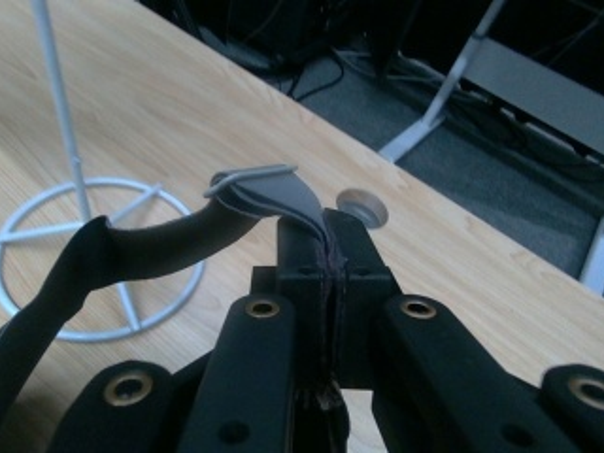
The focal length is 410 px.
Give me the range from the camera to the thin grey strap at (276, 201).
10.3 centimeters
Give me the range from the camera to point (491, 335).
32.0 centimeters
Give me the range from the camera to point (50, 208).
28.5 centimeters
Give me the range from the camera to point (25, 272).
25.1 centimeters
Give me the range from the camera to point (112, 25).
46.7 centimeters
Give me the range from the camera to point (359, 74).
178.4 centimeters
